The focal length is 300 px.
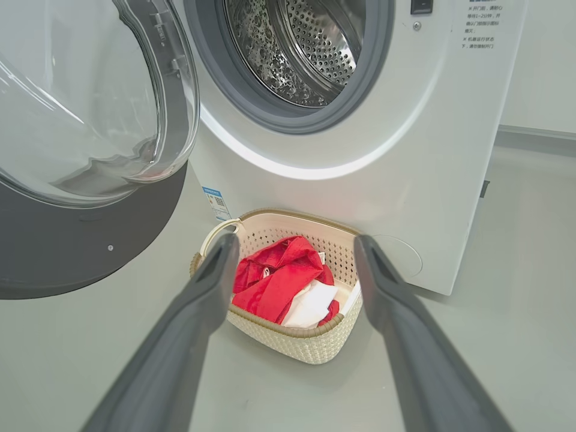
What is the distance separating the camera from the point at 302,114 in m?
0.493

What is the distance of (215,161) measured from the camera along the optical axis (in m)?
0.638

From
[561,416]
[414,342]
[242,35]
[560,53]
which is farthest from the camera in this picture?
[560,53]

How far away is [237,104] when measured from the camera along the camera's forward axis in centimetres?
53.7

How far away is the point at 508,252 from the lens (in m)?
0.608

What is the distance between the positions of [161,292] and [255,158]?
1.276 feet

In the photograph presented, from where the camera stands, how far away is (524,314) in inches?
19.51

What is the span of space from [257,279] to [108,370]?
1.078 ft

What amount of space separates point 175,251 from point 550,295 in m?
0.829

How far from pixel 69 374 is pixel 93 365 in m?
0.049

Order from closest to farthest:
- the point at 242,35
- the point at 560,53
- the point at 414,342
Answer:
1. the point at 414,342
2. the point at 242,35
3. the point at 560,53

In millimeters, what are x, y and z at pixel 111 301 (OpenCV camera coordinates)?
(-419, 202, 678)

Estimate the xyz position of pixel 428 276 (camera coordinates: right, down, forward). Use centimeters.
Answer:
(24.7, 10.8, 52.1)

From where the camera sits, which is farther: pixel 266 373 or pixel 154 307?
pixel 154 307

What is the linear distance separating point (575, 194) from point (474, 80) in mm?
642

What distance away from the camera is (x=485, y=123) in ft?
1.100

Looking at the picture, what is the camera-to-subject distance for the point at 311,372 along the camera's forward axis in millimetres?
480

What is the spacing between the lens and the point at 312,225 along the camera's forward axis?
565 millimetres

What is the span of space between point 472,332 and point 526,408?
0.127 metres

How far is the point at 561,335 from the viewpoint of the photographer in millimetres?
453

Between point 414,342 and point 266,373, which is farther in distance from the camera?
point 266,373

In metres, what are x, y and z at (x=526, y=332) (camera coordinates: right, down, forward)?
(0.395, 0.191, 0.470)

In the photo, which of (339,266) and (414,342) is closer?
(414,342)
